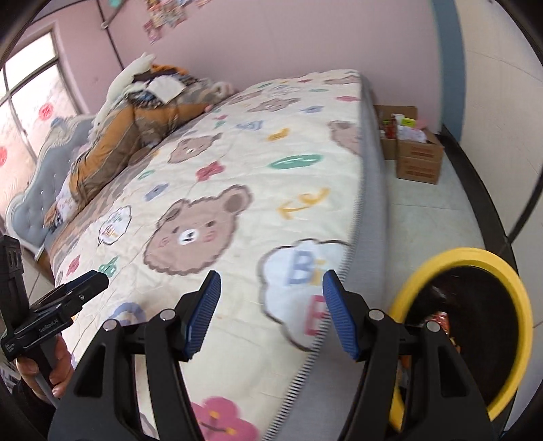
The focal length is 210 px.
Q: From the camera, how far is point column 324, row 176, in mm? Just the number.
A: 353
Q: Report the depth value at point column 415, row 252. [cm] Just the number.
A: 75.9
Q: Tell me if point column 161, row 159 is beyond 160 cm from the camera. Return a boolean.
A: false
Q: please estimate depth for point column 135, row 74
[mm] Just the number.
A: 1001
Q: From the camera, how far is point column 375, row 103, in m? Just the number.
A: 1.253
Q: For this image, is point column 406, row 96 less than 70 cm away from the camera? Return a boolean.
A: false
